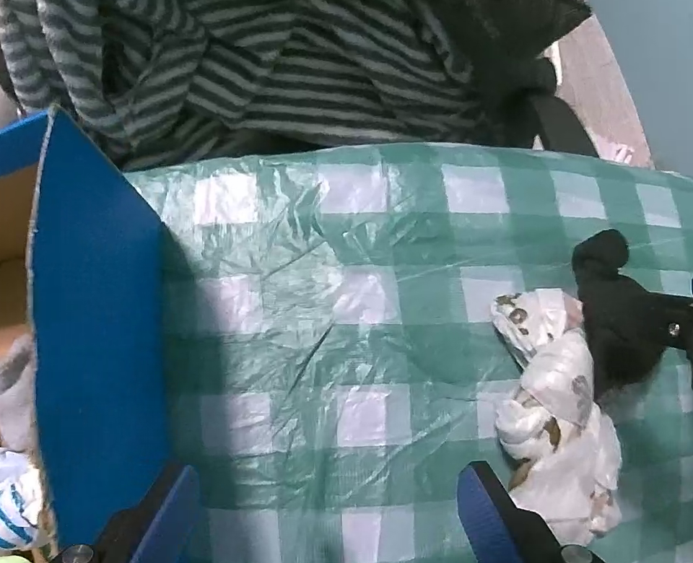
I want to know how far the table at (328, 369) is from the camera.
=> Looks like 210 millimetres.
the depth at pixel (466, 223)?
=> Roughly 234 millimetres.
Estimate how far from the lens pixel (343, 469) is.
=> Depth: 197 millimetres.
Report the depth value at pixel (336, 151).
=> It's 247 millimetres away.
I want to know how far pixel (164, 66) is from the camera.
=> It's roughly 356 millimetres from the lens.
